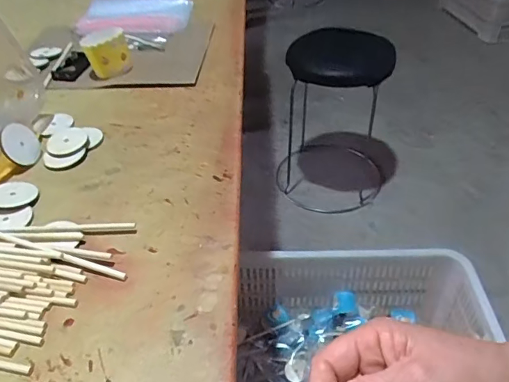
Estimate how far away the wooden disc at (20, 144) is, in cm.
45.8
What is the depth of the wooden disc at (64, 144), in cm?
47.1
